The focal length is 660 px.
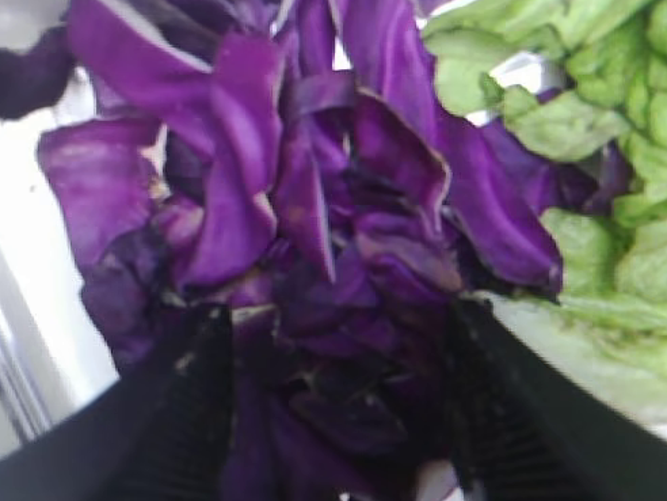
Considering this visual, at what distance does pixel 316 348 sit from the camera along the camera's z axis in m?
0.143

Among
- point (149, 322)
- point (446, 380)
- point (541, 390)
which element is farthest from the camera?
point (149, 322)

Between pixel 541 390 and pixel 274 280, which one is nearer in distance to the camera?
pixel 541 390

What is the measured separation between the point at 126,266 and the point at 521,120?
0.279ft

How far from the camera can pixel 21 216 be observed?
0.154 m

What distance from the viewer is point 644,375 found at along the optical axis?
0.446 ft

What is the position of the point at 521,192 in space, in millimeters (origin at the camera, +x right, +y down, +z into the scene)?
(40, -12, 141)

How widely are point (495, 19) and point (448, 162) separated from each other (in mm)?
29

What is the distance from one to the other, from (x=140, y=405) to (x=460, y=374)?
0.050 meters

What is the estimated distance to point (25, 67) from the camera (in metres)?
0.131

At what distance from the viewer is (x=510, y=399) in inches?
3.34

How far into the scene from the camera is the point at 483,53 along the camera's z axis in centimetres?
13.6

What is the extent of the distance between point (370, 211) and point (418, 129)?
0.021m

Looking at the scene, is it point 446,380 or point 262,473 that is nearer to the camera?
point 446,380

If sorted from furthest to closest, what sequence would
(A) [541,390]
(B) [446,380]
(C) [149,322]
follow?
(C) [149,322] > (B) [446,380] > (A) [541,390]

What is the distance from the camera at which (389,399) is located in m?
0.146

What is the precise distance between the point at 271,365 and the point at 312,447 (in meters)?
0.019

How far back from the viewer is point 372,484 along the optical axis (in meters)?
0.140

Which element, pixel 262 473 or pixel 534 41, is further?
pixel 262 473

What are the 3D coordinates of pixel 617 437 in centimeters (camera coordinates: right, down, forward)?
(3.1, 2.0, 7.5)

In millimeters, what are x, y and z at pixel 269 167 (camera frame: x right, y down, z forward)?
(-12, -16, 126)

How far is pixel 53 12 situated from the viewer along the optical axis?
130mm

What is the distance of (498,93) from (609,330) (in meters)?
0.054
